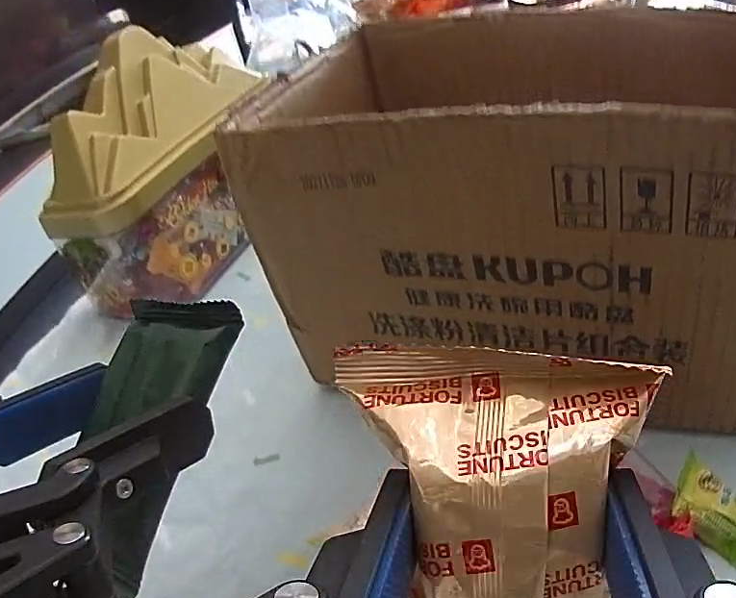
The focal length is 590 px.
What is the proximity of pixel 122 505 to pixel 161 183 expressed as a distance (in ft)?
0.93

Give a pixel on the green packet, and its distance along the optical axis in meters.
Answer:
(164, 366), 0.168 meters

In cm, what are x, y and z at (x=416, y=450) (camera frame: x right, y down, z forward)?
(0.8, 2.8, 10.8)

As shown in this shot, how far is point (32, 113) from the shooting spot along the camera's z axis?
1359 millimetres

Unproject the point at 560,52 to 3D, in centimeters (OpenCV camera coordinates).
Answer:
(9.4, -13.0, 27.8)

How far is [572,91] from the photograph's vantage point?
287 mm

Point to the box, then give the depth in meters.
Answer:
(549, 203), 0.181 meters

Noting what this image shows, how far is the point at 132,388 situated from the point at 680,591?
0.15m

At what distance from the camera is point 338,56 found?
30.5cm

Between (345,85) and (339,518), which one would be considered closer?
(339,518)

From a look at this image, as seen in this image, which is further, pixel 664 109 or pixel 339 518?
pixel 339 518

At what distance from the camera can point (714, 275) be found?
6.65 inches

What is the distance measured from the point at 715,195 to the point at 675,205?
13 mm

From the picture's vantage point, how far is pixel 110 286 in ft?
1.35

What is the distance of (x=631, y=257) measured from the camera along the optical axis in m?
0.18

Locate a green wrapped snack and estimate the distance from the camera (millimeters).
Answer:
[718,510], 179 millimeters

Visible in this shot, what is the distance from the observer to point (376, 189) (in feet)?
0.68

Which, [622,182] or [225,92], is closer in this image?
[622,182]

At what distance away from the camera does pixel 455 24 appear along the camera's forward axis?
0.29 meters

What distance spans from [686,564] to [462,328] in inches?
6.50
